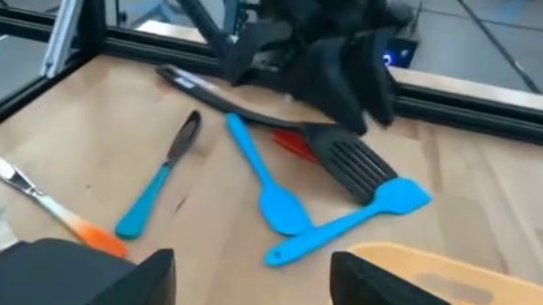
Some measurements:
[INFO] required lateral move for the blue handle @ column 131, row 225: Left.
[INFO] the blue handle @ column 131, row 225 z distance from camera: 14.0 in.
